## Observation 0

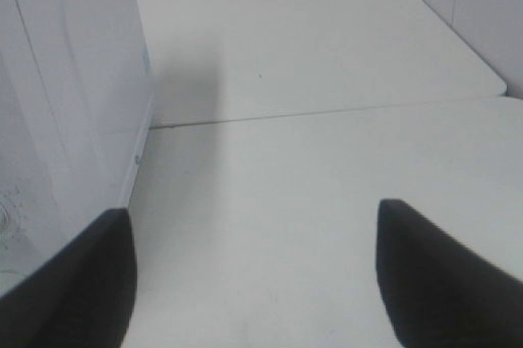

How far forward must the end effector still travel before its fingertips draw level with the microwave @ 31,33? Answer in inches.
6.7 inches
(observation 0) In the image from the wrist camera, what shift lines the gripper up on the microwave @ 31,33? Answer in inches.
4.3 inches to the left / 0.4 inches up
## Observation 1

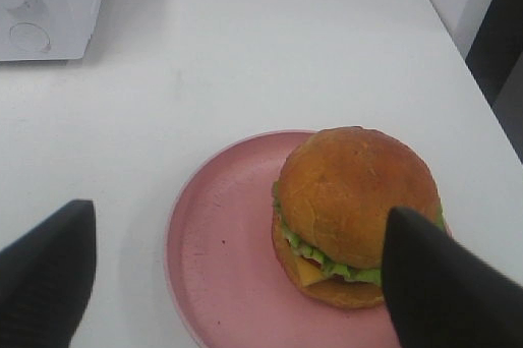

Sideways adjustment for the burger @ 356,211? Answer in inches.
2.7 inches to the right
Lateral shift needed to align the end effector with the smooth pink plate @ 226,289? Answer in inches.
0.4 inches to the left
